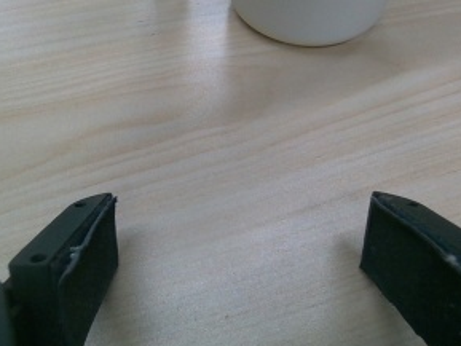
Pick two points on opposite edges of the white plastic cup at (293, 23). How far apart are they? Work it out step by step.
Physical size ~ 5.4 cm
Edges: (248, 23), (375, 23)
Size in the image = 375 - 248 = 127 px
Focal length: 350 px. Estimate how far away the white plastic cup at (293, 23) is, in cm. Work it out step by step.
Depth = focal length * physical size / size in the image = 350 * 5.4 / 127 = 14.9 cm
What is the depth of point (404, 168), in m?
0.121
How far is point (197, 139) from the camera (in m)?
0.127
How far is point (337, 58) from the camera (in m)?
0.147
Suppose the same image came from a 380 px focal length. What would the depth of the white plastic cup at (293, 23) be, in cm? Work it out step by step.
Depth = focal length * physical size / size in the image = 380 * 5.4 / 127 = 16.2 cm
